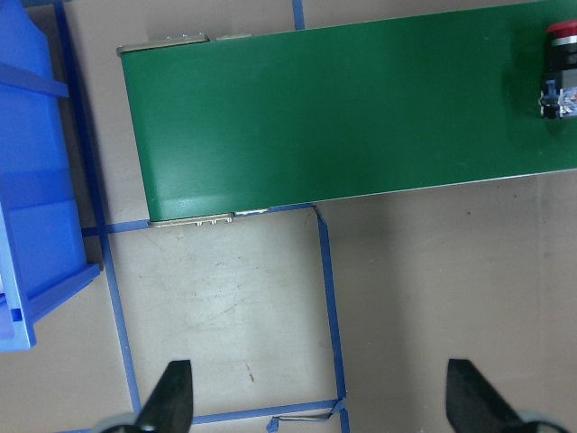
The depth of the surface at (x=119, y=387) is 48.5 centimetres.
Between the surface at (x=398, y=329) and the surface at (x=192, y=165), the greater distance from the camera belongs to the surface at (x=398, y=329).
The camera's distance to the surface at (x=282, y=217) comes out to 45.7 centimetres.
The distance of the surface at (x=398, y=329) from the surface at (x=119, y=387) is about 32.9 centimetres.
